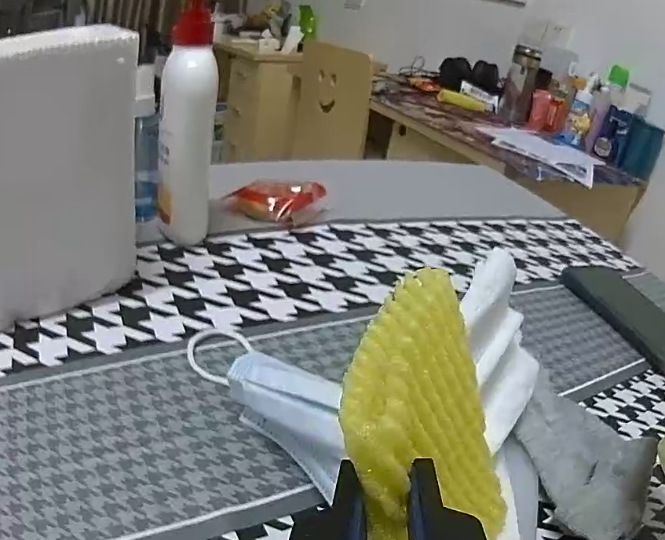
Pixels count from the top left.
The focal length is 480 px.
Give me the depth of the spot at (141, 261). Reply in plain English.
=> Looking through the camera, the spot at (141, 261) is about 329 mm away.
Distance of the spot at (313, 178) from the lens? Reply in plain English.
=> The spot at (313, 178) sits 511 mm from the camera.
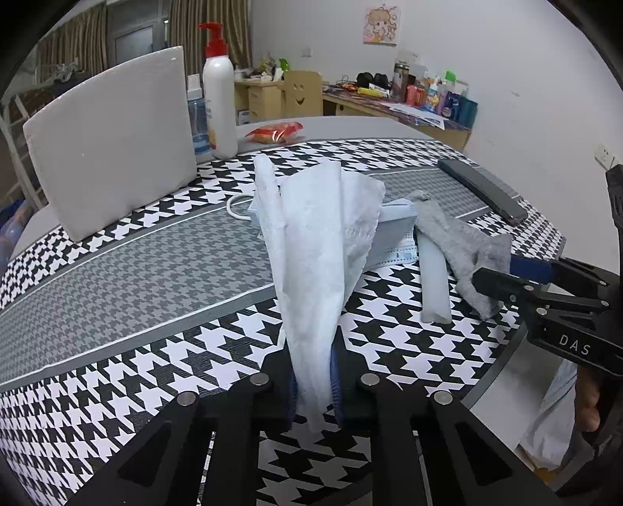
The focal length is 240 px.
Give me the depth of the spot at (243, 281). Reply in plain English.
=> Looking through the camera, the spot at (243, 281) is about 153 mm away.
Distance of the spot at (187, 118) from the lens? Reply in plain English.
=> The spot at (187, 118) sits 175 mm from the camera.
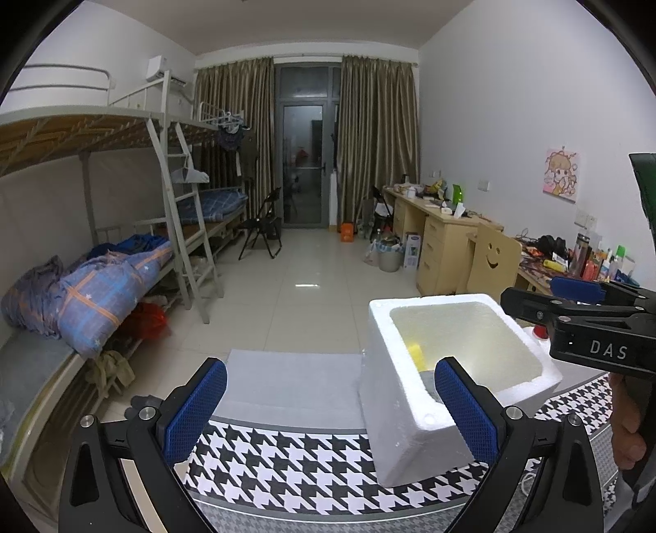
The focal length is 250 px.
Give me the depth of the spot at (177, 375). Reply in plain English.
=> Looking through the camera, the spot at (177, 375) is about 1200 mm away.
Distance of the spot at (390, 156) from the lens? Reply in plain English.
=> The spot at (390, 156) sits 3197 mm from the camera.
